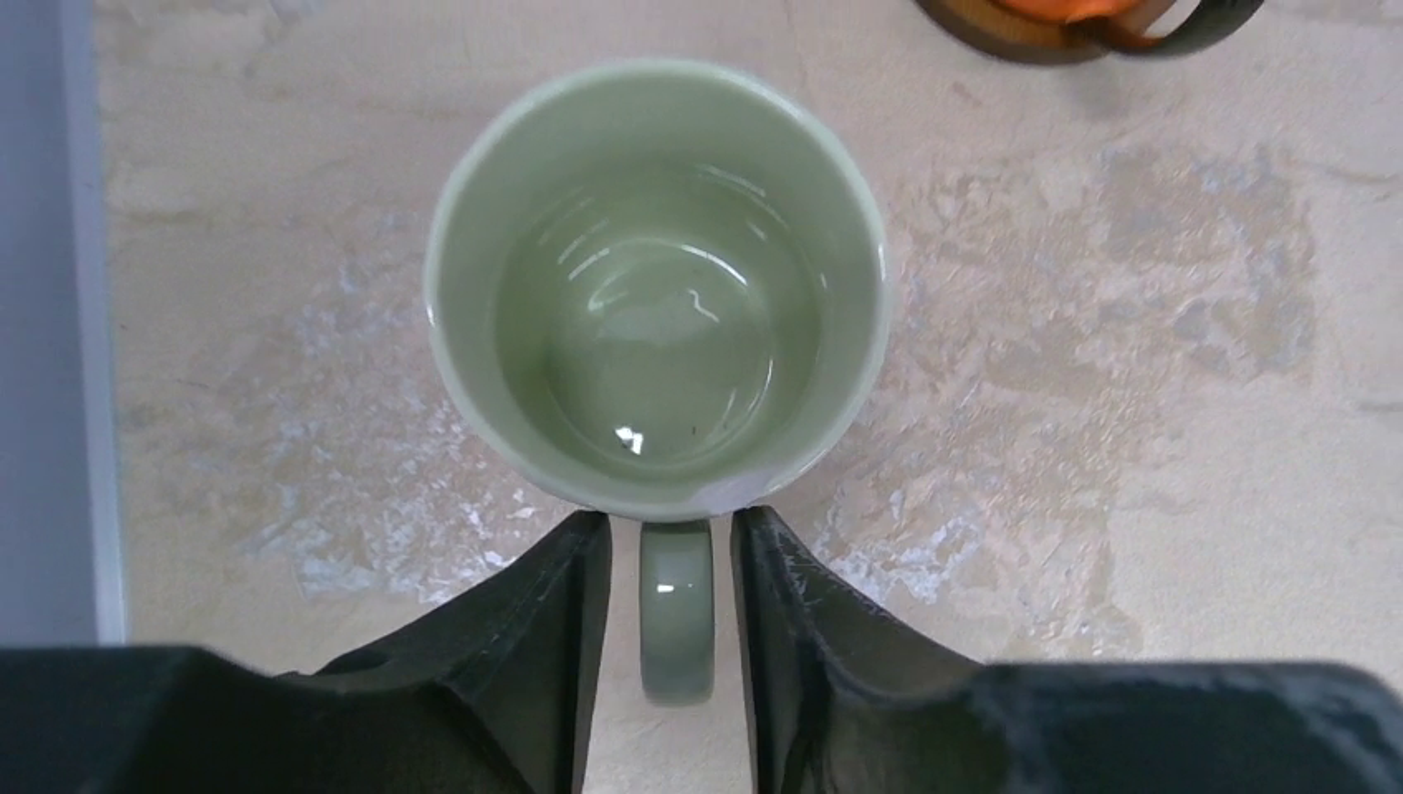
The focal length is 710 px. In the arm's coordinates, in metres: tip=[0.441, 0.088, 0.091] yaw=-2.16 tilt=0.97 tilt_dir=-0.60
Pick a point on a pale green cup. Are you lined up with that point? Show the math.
Pale green cup: at (659, 285)
Spot straight below the gripper: (674, 524)
Error right in the image ≈ -0.005 m
Error up in the image ≈ 0.060 m
Image right, in the arm's axes = (cos(yaw), sin(yaw)) = (cos(-2.16), sin(-2.16)) = (-0.556, -0.831)
Image up, in the arm's axes = (-sin(yaw), cos(yaw)) = (0.831, -0.556)
Move = error right × image right + error up × image up = -0.005 × (-0.556, -0.831) + 0.060 × (0.831, -0.556) = (0.053, -0.029) m
Goal = tip + move = (0.441, 0.088) + (0.053, -0.029) = (0.494, 0.059) m
Length of the move = √(0.053² + (-0.029)²) = 0.060 m
Lined up (within 0.02 m)? 0.060 ≥ 0.02, so no
